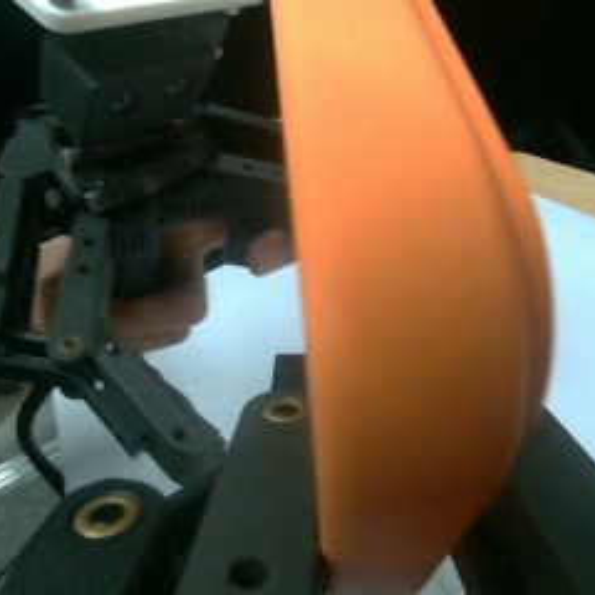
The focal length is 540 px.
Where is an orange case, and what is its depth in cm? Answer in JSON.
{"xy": [415, 224], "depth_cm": 4.5}
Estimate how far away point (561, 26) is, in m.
1.35
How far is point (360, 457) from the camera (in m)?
0.05
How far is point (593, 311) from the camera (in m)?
0.40
